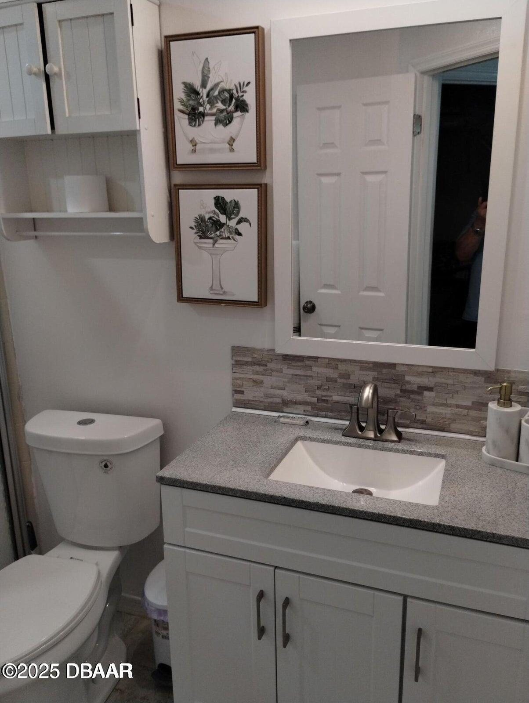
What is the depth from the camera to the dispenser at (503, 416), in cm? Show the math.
Opposite edges: (507, 381), (503, 459)
Real span across the view ≈ 19.8 cm
Span in pixels = √((507 - 503)² + (459 - 381)²) = 78 px
Focal length ≈ 570 px
Distance from the camera = focal length × real span / span in pixels = 570 × 19.8 / 78 = 144.7 cm
